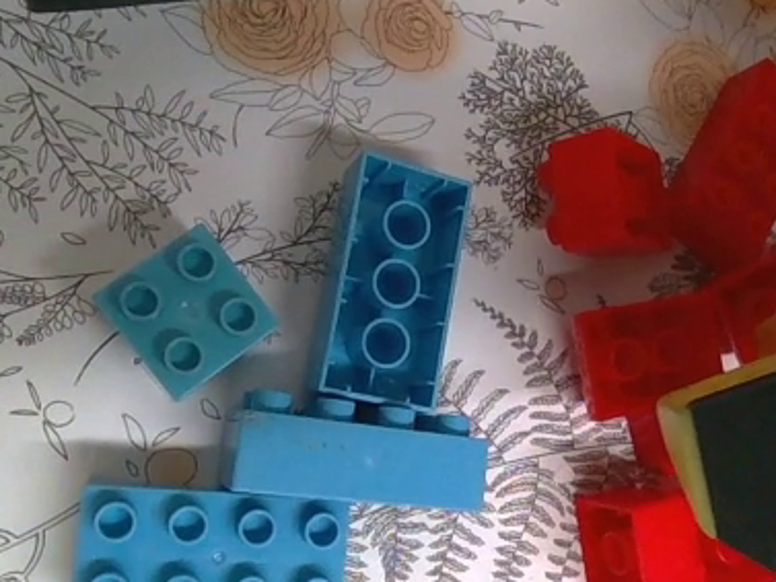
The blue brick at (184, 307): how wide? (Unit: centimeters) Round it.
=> About 3 centimeters.
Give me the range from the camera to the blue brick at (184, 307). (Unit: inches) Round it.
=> I'd say 8 inches.
